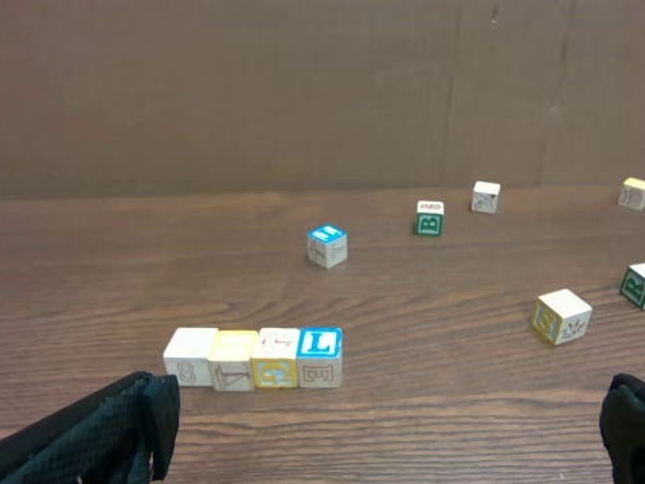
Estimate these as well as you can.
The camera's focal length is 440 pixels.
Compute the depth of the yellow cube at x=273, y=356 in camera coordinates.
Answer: I'd say 0.294m.
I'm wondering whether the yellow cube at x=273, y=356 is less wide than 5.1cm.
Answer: Yep.
